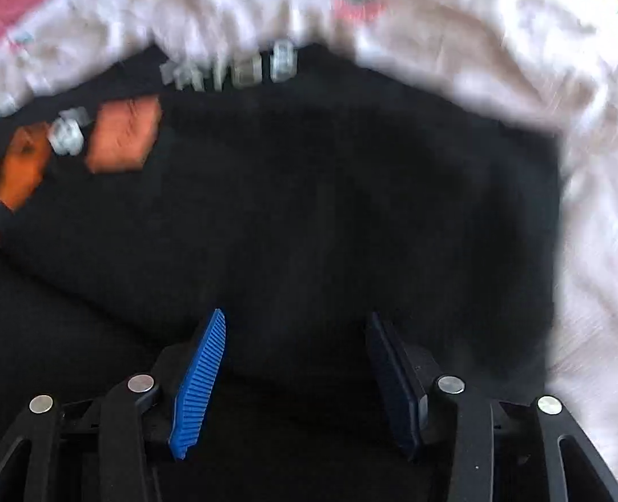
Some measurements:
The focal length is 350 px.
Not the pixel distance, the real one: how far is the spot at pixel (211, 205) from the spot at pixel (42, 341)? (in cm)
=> 10.1 cm
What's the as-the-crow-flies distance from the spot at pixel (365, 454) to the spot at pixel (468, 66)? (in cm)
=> 23.4 cm
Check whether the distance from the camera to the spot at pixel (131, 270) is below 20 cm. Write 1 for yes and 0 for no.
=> 1
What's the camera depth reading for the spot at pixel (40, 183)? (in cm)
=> 15.7 cm
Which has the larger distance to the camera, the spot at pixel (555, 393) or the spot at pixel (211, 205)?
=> The spot at pixel (211, 205)
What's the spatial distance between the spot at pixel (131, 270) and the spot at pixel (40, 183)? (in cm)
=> 9.8 cm
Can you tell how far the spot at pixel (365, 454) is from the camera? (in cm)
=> 9.9 cm
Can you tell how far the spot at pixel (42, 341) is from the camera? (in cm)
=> 11.9 cm
